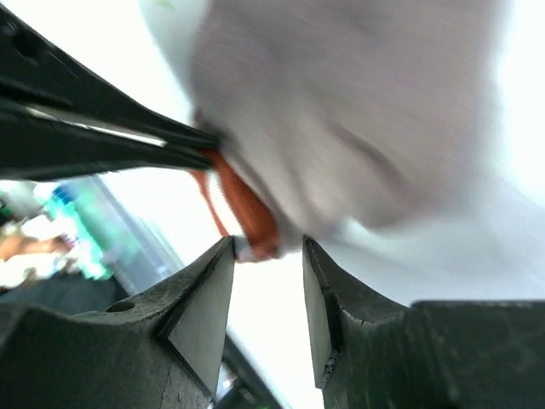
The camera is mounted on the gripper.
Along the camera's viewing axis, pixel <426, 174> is 96 millimeters out.
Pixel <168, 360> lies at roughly 64 millimeters from the camera.
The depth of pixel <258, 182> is 152 millimeters.
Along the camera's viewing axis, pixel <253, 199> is 155 millimeters out.
